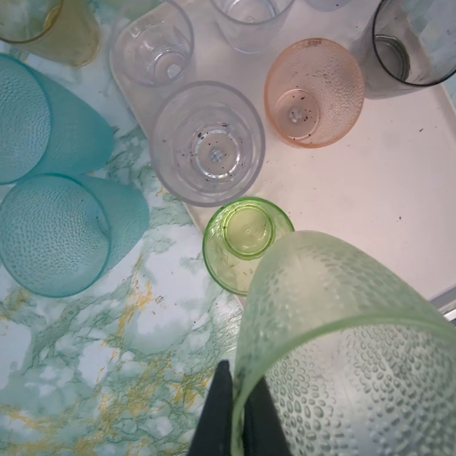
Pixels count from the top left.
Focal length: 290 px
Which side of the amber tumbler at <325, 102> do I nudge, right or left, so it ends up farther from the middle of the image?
Left.
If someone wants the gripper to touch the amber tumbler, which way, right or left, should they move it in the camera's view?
Right.
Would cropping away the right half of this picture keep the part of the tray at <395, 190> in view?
No.
